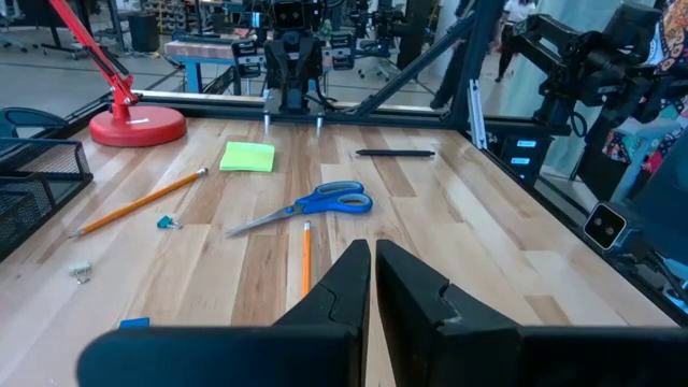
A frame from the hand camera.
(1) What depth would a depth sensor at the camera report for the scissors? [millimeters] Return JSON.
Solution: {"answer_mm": 451}
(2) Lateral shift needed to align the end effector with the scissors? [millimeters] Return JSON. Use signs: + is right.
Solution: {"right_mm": -20}
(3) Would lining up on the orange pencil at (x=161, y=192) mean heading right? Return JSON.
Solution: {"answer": false}
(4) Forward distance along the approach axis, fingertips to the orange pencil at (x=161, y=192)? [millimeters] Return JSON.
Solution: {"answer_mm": 311}
